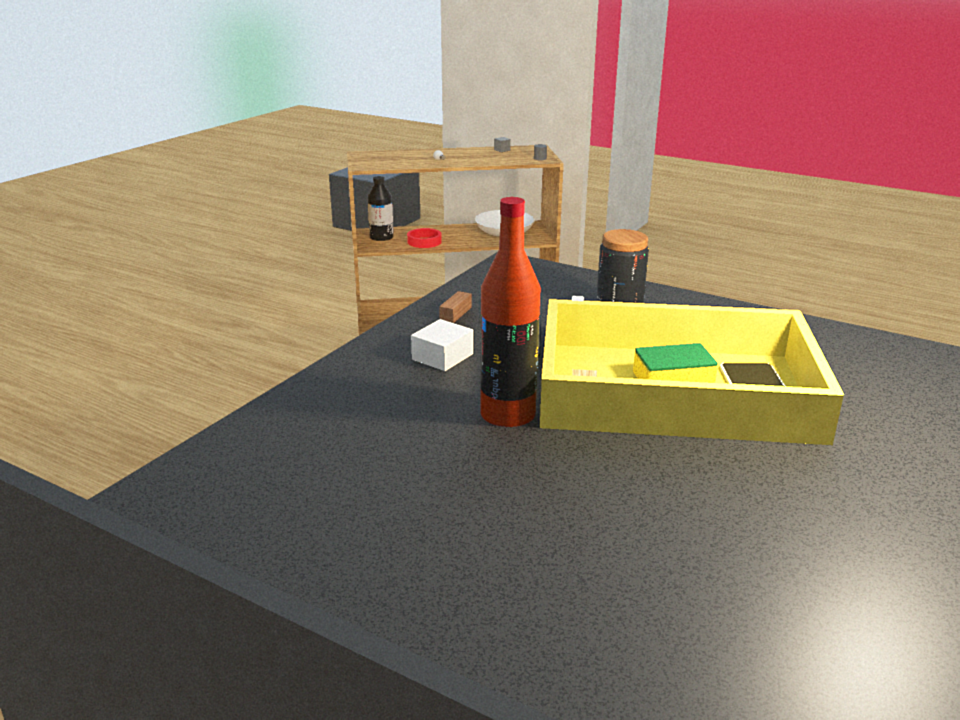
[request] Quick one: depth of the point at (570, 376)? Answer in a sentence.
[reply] The z-distance from the camera to the point at (570, 376) is 45.6 in.
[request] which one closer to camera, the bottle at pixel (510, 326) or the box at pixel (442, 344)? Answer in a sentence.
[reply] Looking at the bottle at pixel (510, 326) and the box at pixel (442, 344), the camera sits closer to the bottle.
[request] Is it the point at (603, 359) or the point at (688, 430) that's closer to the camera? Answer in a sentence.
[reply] Of the point at (603, 359) and the point at (688, 430), nearest the camera position is the point at (688, 430).
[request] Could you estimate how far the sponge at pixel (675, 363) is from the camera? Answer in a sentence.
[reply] The camera depth at the sponge at pixel (675, 363) is 49.6 in.
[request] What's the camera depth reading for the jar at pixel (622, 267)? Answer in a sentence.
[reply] Seen from the camera, the jar at pixel (622, 267) lies at a depth of 56.7 in.
